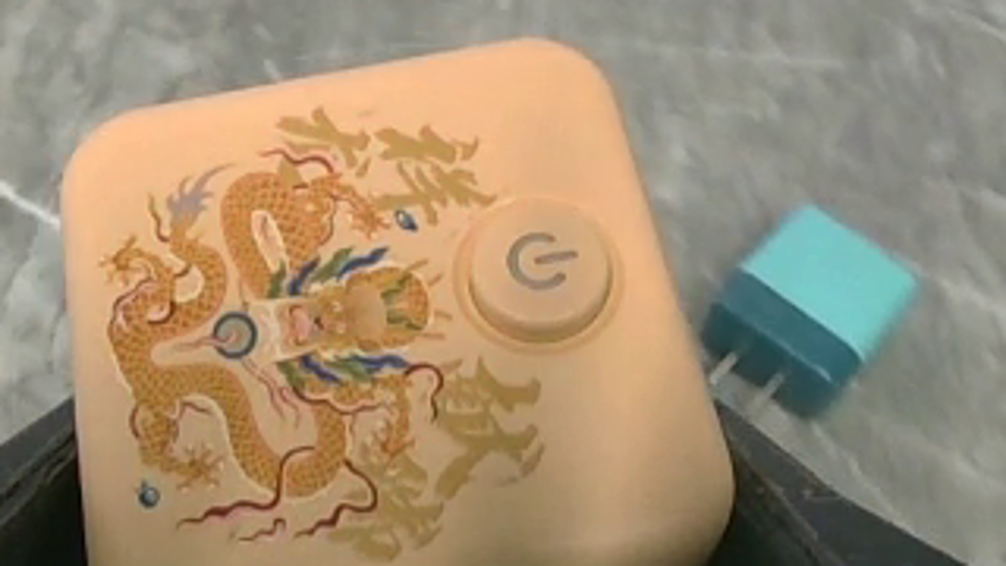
If I nudge the bright blue plug block at (809, 306) away from the peach-coloured plug block at (403, 463), which way does it travel in the photo, right or left?
Answer: right
Looking from the camera, where would a wedge on the peach-coloured plug block at (403, 463) stop it from drifting sideways into the bright blue plug block at (809, 306), right or left?
Answer: right
